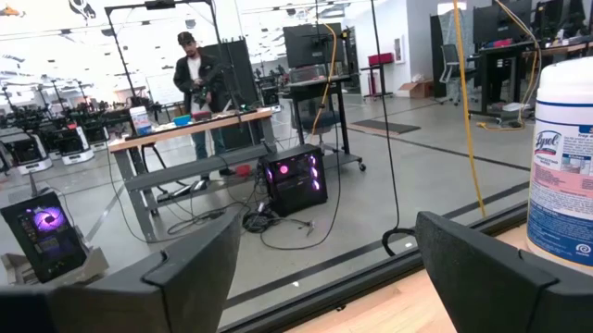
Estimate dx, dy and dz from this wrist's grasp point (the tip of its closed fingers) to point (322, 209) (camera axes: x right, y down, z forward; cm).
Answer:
(16.9, 27.9, 215.0)

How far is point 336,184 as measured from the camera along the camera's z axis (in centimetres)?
263.8

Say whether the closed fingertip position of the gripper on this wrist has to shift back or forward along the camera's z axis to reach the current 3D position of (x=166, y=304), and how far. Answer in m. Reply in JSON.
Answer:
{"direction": "back", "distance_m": 0.050}

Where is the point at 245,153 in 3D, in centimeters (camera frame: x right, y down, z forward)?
(-39.4, -12.3, 219.3)

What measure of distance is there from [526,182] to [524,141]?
0.952 m

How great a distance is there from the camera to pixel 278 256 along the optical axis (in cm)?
180.8

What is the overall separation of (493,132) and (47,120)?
17.189 ft

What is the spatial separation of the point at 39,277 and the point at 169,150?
6.681ft

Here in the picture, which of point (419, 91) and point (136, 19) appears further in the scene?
point (419, 91)

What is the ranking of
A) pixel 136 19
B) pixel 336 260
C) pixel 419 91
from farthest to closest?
pixel 419 91 → pixel 136 19 → pixel 336 260

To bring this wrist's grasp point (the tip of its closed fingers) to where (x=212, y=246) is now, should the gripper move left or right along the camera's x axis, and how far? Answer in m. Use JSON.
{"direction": "left", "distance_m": 0.033}

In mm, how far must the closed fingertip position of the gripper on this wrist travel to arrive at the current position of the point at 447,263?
41

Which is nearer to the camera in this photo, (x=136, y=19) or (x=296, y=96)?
(x=296, y=96)

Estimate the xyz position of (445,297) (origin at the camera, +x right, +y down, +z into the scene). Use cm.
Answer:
(4.3, 3.8, 8.9)

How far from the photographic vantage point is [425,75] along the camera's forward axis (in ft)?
16.152

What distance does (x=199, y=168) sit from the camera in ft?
6.868

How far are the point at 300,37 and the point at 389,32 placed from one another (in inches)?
130.84

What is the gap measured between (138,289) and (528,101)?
4300mm

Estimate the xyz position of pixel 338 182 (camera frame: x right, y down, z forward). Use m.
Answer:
(0.353, 0.114, 2.676)

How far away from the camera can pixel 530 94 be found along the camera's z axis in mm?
3291

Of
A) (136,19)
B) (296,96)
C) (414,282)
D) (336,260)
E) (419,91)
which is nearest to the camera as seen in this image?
(414,282)

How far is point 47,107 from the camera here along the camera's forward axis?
145.87 inches

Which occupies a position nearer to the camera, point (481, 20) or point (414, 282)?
point (414, 282)

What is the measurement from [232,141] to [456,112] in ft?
10.198

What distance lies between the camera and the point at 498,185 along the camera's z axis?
2122mm

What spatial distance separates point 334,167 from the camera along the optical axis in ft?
9.801

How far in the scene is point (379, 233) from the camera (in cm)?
182.7
